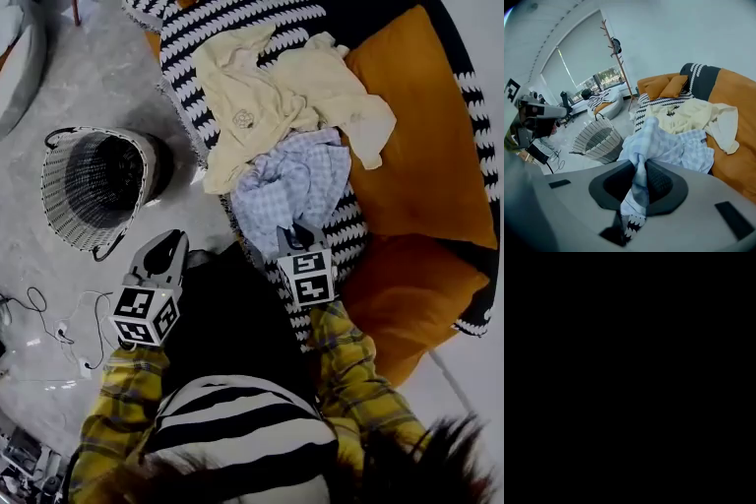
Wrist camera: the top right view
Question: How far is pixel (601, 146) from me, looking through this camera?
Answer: The camera is 46 centimetres from pixel (601, 146).

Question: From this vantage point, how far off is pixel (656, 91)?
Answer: Pixel (656, 91) sits about 62 centimetres away.

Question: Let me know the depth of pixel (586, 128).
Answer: About 72 centimetres from the camera.

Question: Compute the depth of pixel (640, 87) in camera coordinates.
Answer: Roughly 87 centimetres from the viewpoint.

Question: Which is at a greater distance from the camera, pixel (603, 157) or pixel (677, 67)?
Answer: I'd go with pixel (677, 67).

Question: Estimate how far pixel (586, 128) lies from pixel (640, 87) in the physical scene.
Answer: approx 78 centimetres

